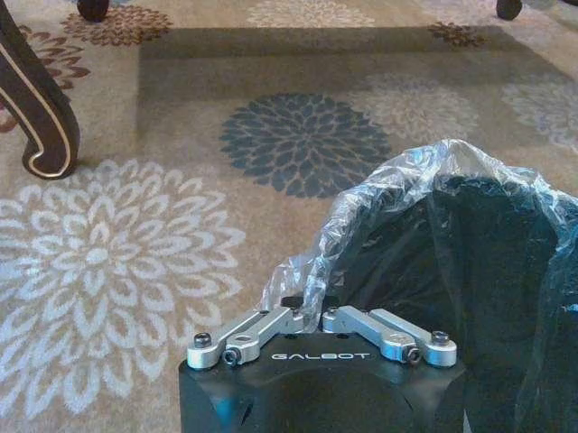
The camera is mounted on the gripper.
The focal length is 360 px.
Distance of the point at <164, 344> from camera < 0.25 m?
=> Nope
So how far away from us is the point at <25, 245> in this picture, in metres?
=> 0.548 m
